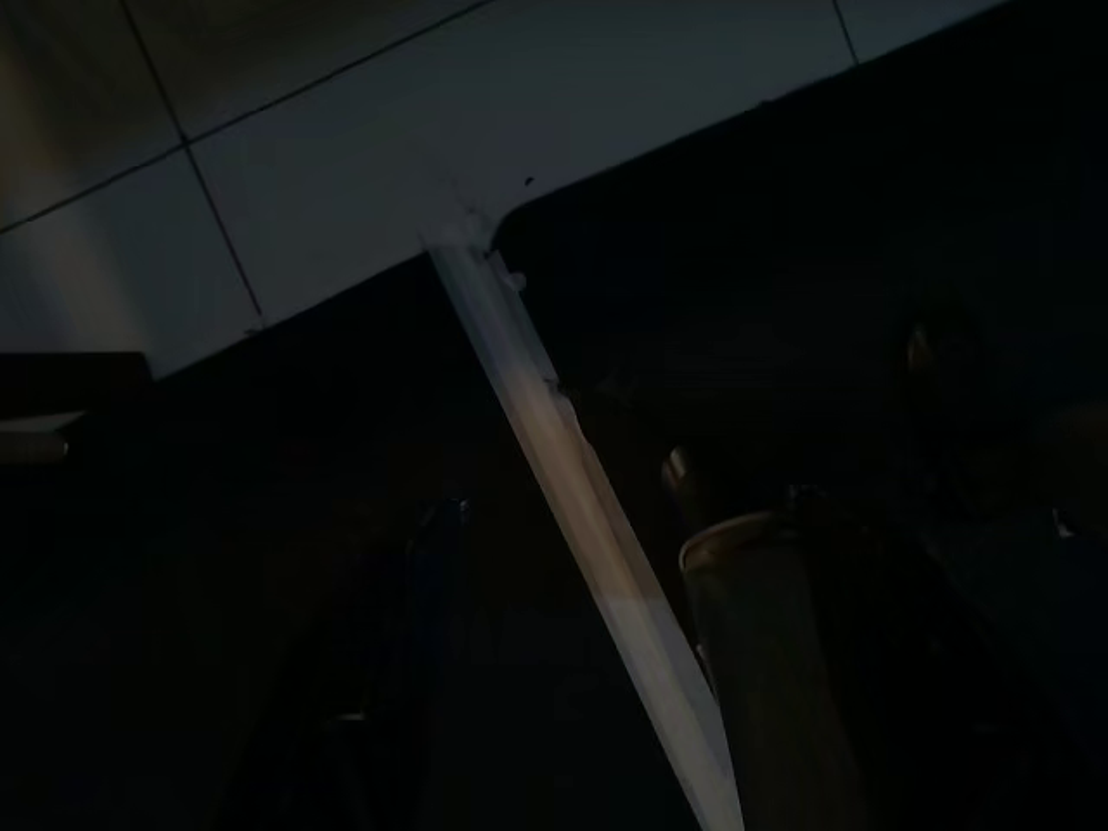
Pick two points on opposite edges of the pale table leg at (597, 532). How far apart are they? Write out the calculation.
True size ~ 5.8 cm
Endpoints: (568, 546), (626, 519)
Size in the image = sqrt((626 - 568)**2 + (546 - 519)**2) = 64 px
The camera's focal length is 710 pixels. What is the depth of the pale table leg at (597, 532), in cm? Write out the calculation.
Depth = focal length * true size / size in the image = 710 * 5.8 / 64 = 64.3 cm
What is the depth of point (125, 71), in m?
0.68
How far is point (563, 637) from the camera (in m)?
0.64
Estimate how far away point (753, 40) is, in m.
0.63
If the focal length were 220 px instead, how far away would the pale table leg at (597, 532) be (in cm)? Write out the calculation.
Depth = focal length * true size / size in the image = 220 * 5.8 / 64 = 19.9 cm
